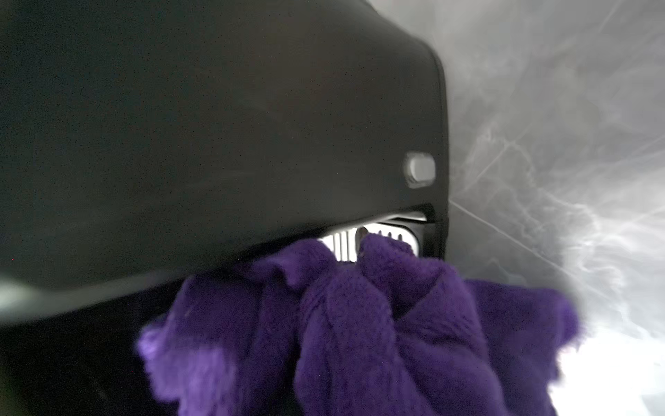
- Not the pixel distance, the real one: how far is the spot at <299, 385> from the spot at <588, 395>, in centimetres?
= 16.6
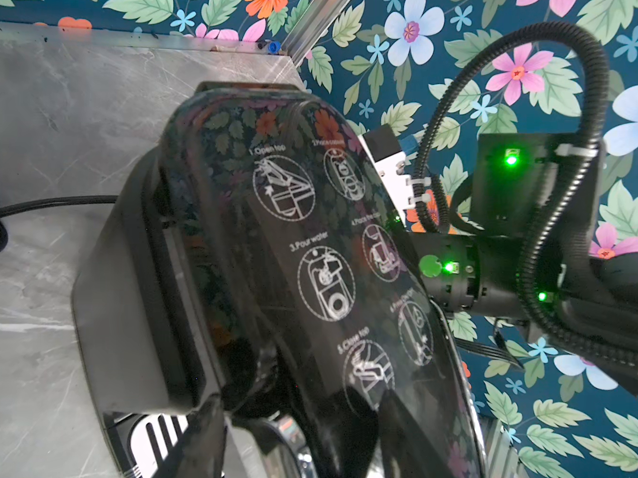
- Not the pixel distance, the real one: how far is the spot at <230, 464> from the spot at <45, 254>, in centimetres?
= 24.5
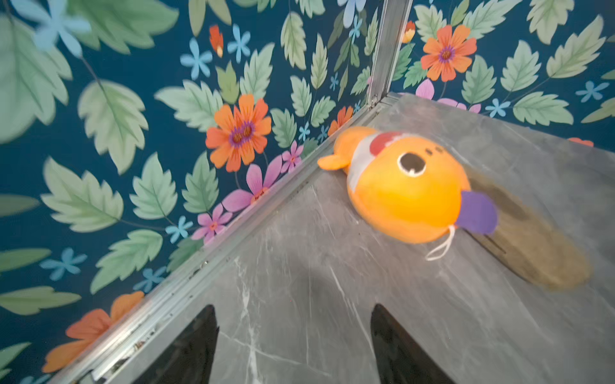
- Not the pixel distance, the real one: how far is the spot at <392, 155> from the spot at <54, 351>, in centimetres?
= 36.8
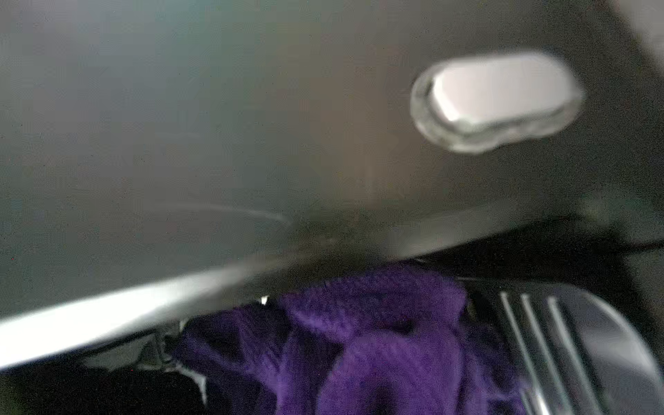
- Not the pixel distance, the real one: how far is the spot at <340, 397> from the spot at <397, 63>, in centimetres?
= 7.9
